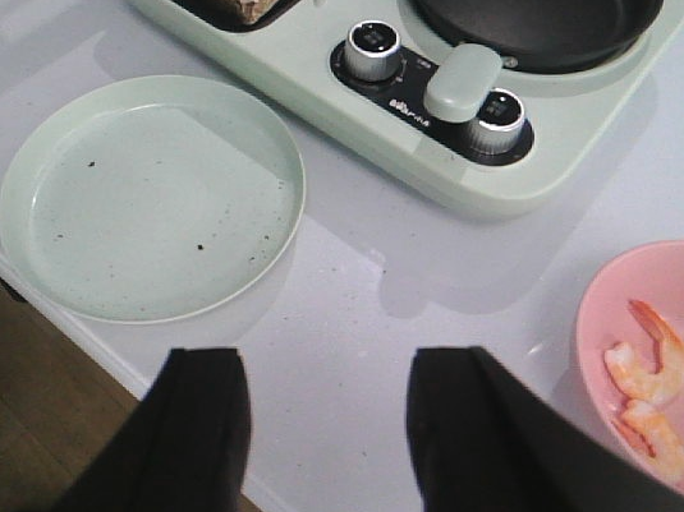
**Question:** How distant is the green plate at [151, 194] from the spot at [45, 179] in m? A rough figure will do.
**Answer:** About 0.07 m

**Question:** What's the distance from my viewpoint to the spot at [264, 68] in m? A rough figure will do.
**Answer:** About 0.39 m

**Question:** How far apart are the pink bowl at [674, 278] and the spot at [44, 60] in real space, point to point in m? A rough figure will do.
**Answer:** About 0.44 m

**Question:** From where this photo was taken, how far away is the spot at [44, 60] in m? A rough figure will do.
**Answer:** About 0.46 m

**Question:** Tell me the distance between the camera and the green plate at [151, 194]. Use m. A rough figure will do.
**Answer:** About 0.40 m

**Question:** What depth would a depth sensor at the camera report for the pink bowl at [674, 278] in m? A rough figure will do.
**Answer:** About 0.35 m

